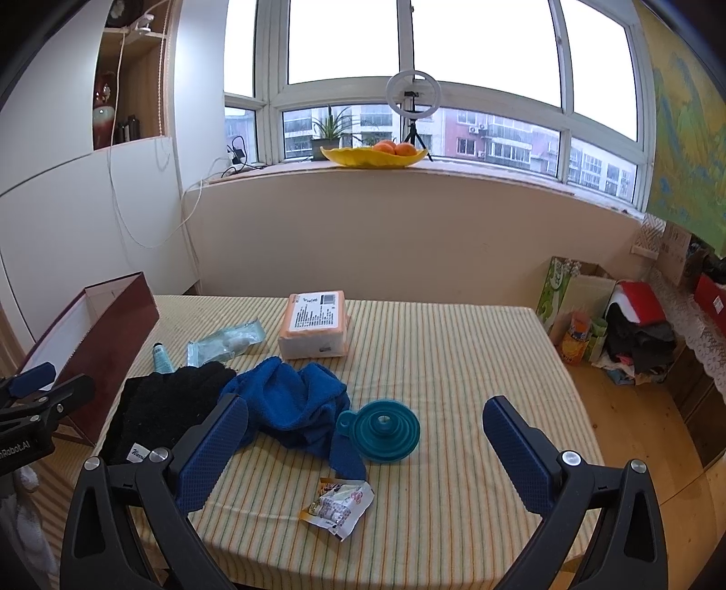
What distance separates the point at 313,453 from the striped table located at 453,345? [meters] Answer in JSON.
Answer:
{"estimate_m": 0.237}
